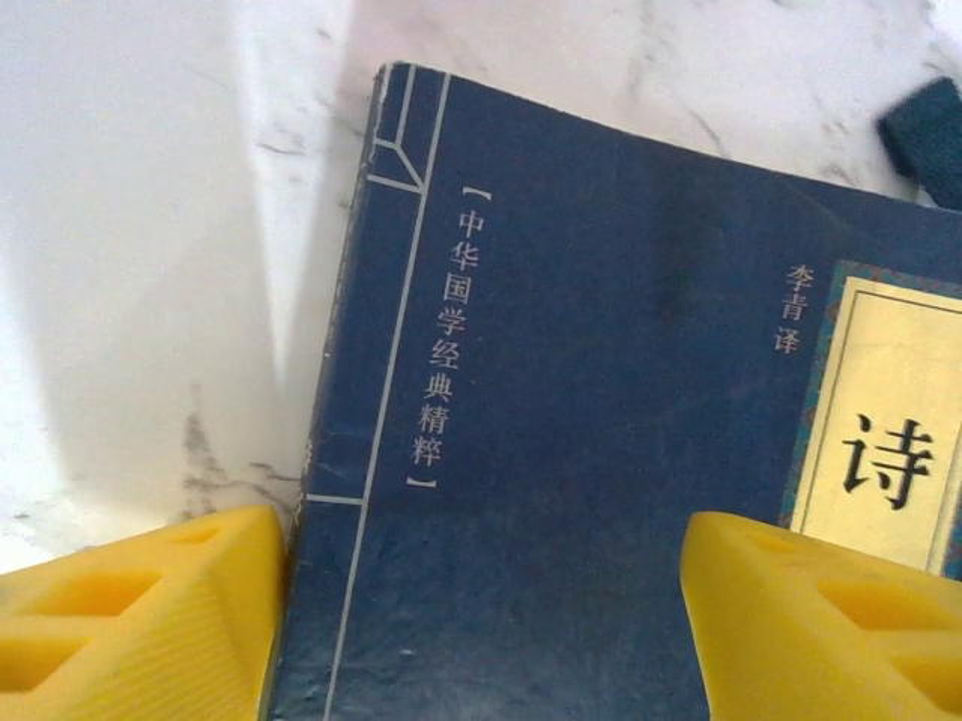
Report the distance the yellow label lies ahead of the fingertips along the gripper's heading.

Around 0.6 inches forward.

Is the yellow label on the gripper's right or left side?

That's right.

